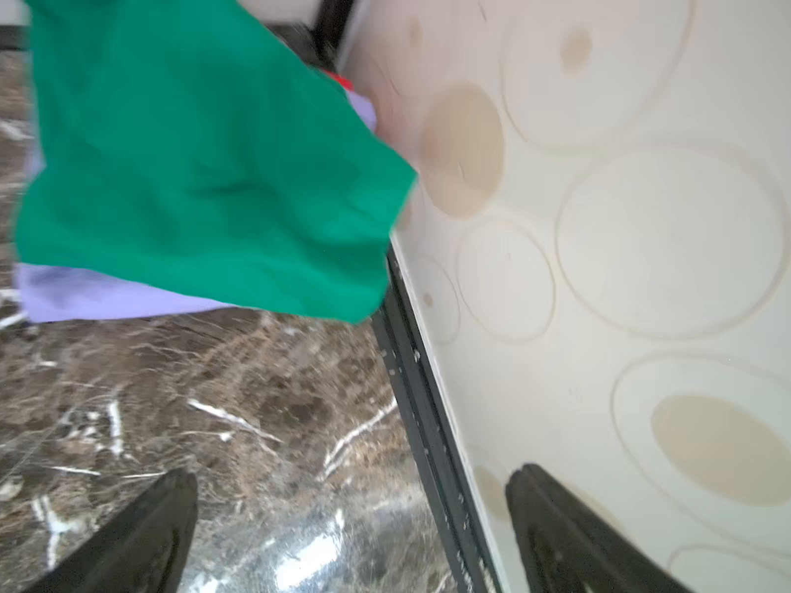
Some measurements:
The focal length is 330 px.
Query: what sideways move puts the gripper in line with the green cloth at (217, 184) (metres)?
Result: Lining my fingers up with the green cloth at (217, 184) takes a sideways move of 0.093 metres to the left.
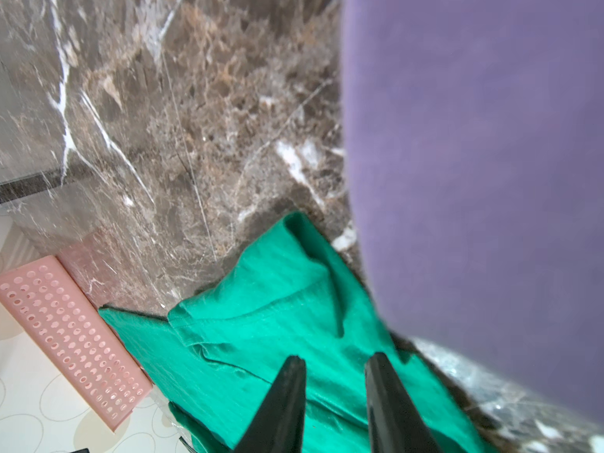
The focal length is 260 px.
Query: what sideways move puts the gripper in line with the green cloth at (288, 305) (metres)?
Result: Lining my fingers up with the green cloth at (288, 305) takes a sideways move of 0.023 metres to the left.
